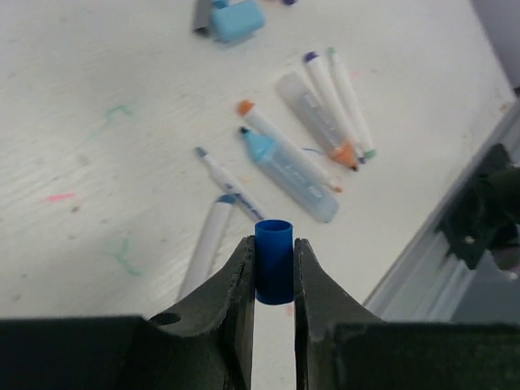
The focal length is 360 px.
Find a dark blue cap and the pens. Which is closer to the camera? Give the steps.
Dark blue cap: pixel (273, 259), depth: about 13.2 cm
Pens: pixel (320, 117), depth: about 30.3 cm
Compare the depths: 13.2 < 30.3
Answer: dark blue cap
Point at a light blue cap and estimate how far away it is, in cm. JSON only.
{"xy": [237, 21], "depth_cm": 26.8}
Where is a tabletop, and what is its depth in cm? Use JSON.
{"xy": [102, 137], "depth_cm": 21.6}
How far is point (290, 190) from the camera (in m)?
0.279
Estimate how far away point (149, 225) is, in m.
0.221
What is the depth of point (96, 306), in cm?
19.7
